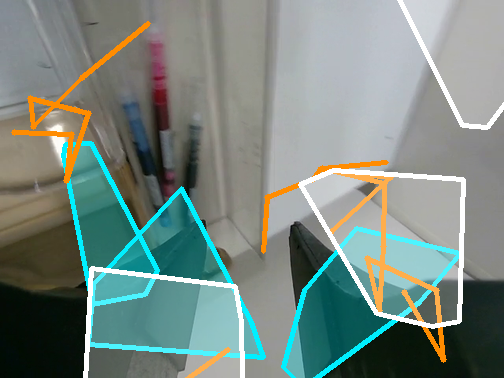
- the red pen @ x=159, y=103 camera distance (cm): 18.5
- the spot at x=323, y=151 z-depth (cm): 32.8
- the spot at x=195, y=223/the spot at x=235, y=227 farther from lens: spot at x=235, y=227
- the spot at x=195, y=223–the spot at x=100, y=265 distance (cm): 14.1
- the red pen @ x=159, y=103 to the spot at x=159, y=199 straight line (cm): 7.3
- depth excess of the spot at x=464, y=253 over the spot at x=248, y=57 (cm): 19.1
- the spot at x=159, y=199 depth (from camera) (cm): 22.5
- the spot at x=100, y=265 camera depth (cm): 23.6
